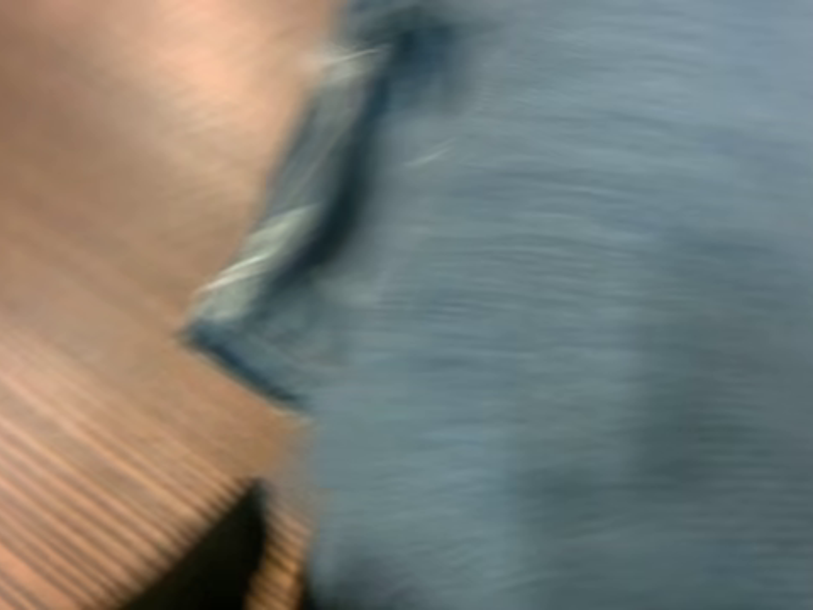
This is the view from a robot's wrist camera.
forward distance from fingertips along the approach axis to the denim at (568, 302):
11.0 cm
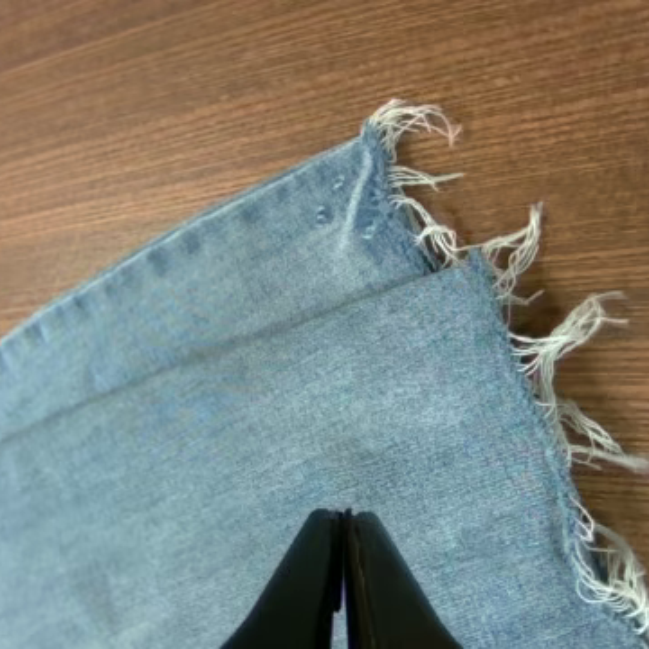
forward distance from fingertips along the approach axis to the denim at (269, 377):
10.5 cm
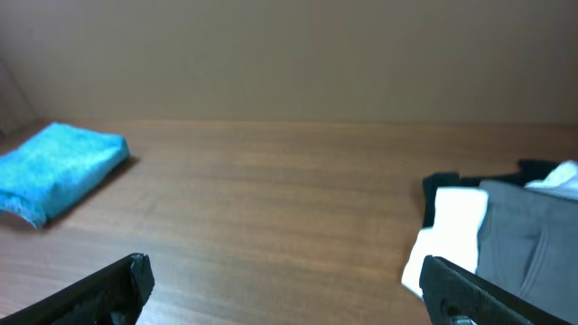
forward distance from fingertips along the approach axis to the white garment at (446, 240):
19.5 cm
